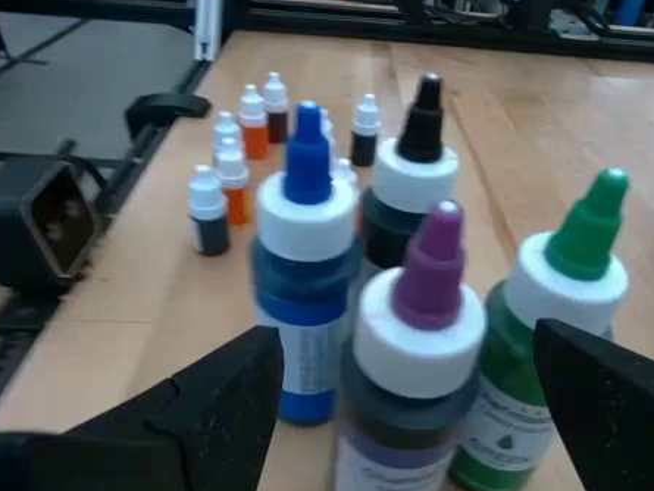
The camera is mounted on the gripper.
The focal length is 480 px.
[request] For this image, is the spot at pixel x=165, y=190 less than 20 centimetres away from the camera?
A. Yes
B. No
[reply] B. No
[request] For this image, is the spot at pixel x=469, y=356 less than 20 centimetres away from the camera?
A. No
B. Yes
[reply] B. Yes
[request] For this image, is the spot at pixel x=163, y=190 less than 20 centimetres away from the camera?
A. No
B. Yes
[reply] A. No
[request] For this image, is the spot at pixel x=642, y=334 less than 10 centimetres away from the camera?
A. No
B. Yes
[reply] A. No
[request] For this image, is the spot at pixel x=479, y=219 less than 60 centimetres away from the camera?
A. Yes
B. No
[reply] A. Yes
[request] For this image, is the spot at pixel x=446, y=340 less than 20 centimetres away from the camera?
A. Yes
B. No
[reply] A. Yes
